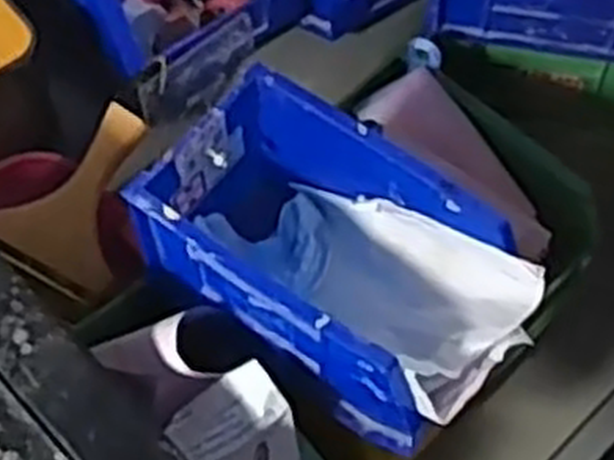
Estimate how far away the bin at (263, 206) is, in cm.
52.5
